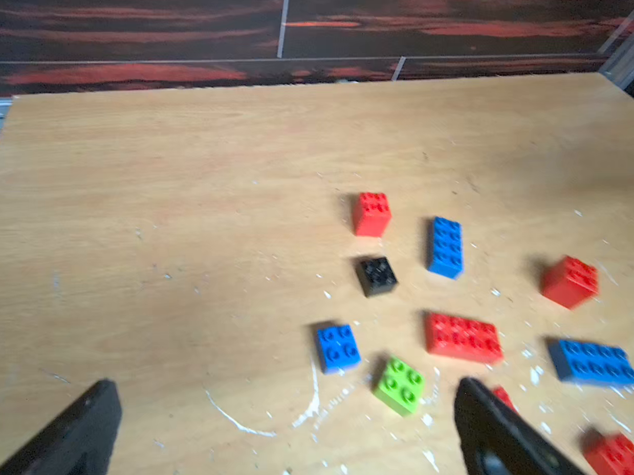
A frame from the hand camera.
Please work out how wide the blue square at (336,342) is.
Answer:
~3.3 cm
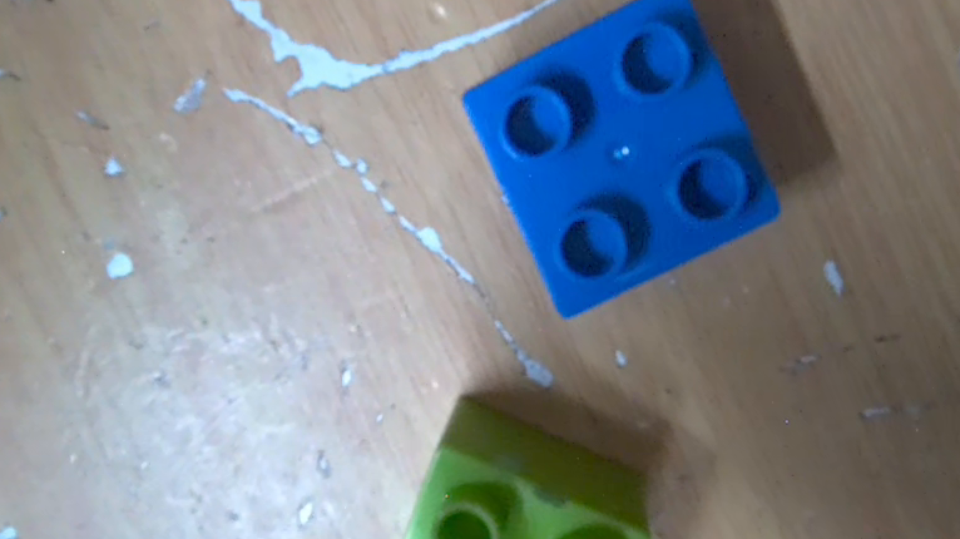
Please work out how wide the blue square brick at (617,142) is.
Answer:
~3.1 cm
